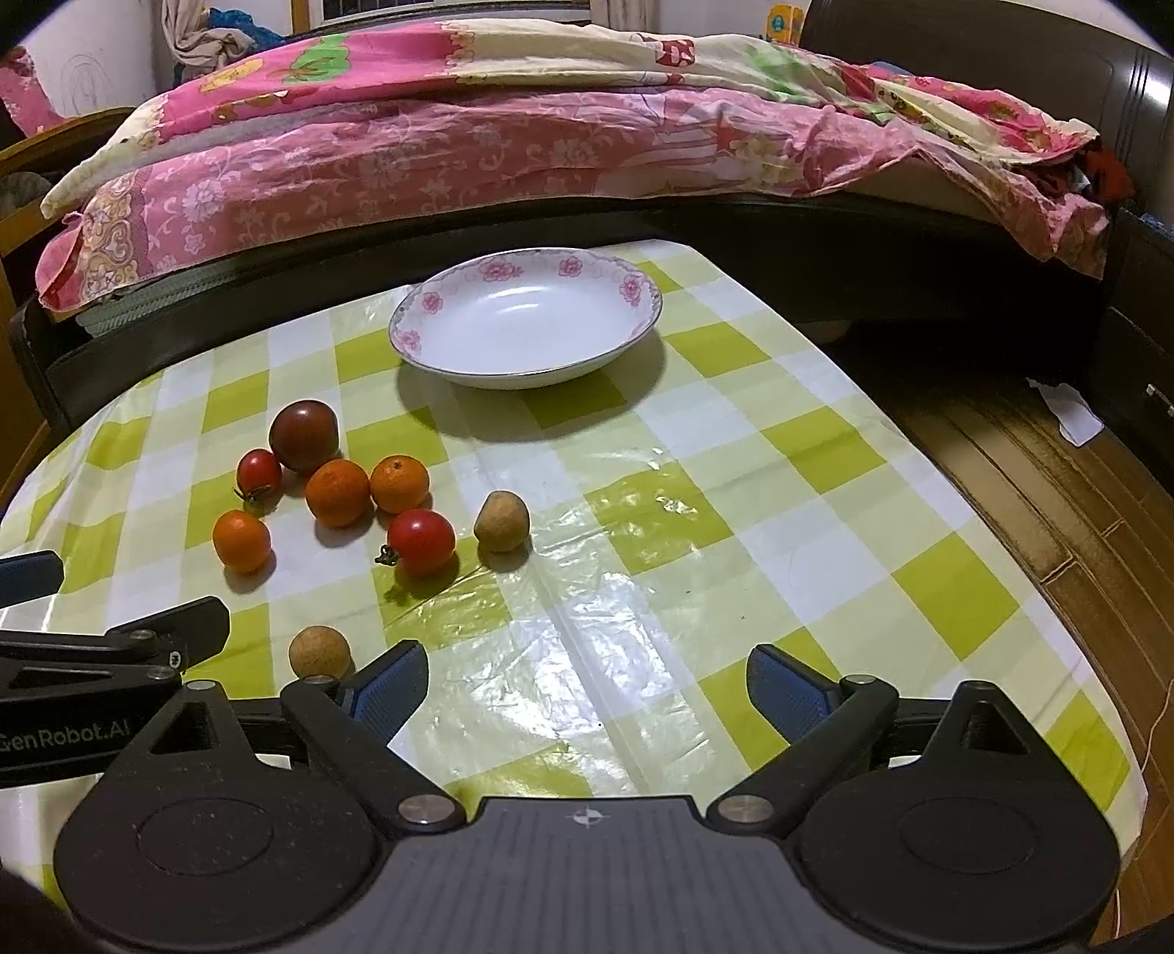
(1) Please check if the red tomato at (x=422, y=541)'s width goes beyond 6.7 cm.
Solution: No.
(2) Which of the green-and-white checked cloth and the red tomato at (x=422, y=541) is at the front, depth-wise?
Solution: Going with the red tomato.
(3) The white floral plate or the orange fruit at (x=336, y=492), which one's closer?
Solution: Going with the orange fruit.
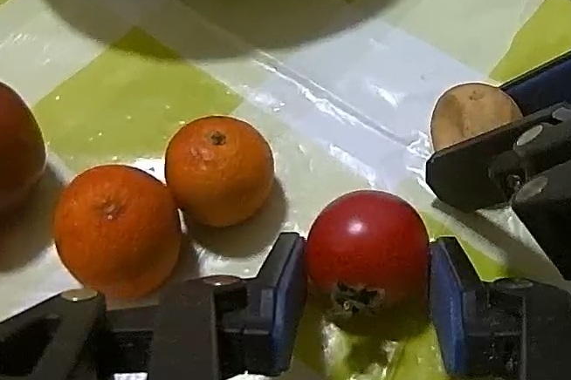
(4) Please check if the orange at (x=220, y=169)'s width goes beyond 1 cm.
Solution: Yes.
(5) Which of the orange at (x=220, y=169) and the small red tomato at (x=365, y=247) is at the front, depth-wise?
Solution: Going with the small red tomato.
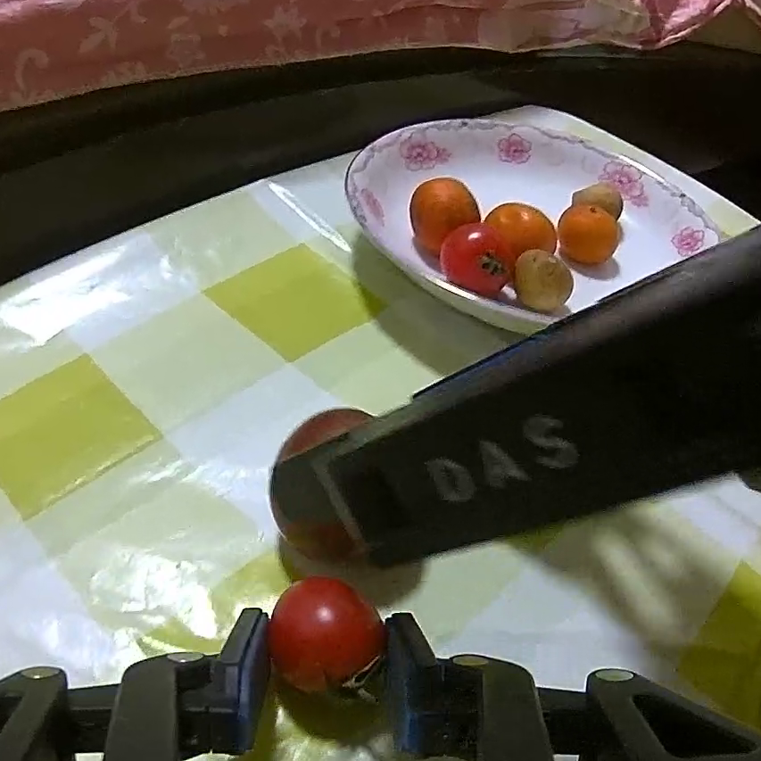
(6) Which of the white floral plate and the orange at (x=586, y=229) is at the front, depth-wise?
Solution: Going with the orange.
